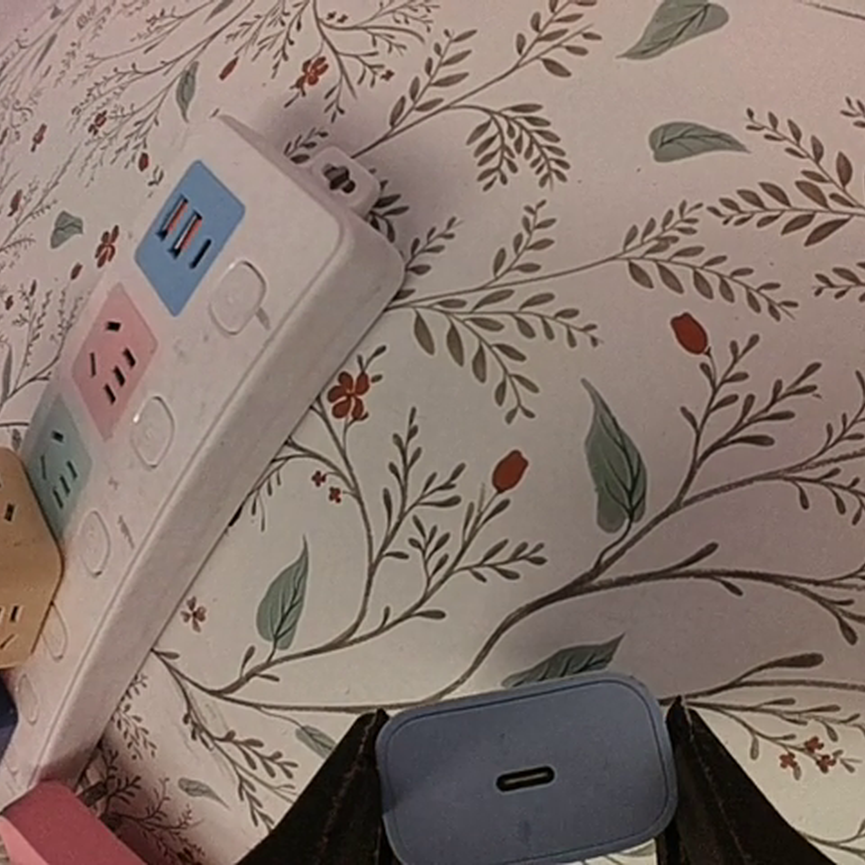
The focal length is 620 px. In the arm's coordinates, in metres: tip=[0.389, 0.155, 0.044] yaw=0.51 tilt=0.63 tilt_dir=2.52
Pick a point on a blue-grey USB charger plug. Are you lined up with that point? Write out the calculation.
Blue-grey USB charger plug: at (528, 773)
Where the gripper would land if it went straight down: (530, 742)
Error right in the image ≈ 0.005 m
Error up in the image ≈ 0.002 m
Image right, in the arm's axes = (cos(yaw), sin(yaw)) = (cos(0.51), sin(0.51)) = (0.873, 0.488)
Image up, in the arm's axes = (-sin(yaw), cos(yaw)) = (-0.488, 0.873)
Move = error right × image right + error up × image up = 0.005 × (0.873, 0.488) + 0.002 × (-0.488, 0.873) = (0.003, 0.004) m
Goal = tip + move = (0.389, 0.155) + (0.003, 0.004) = (0.392, 0.159) m
Length of the move = √(0.003² + 0.004²) = 0.005 m
Lined up (within 0.02 m)? 0.005 < 0.02, so yes
